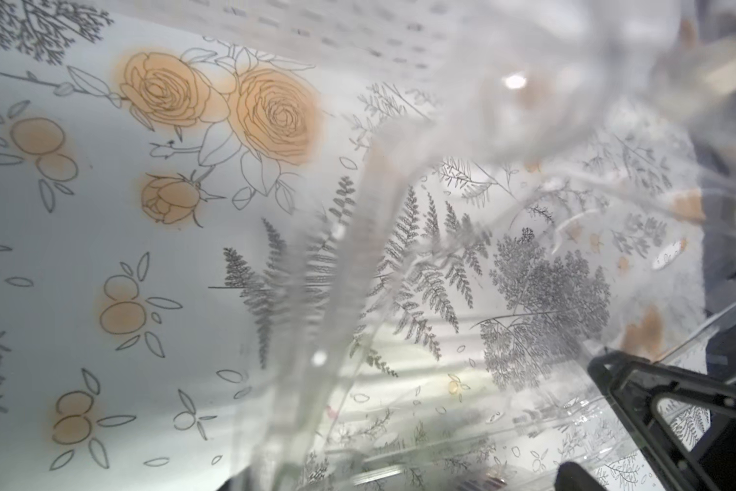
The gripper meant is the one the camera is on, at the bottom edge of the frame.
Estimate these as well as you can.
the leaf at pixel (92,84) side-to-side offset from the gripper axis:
11.0 cm left.
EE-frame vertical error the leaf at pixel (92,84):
9.7 cm up.
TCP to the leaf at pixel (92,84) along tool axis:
7.2 cm.
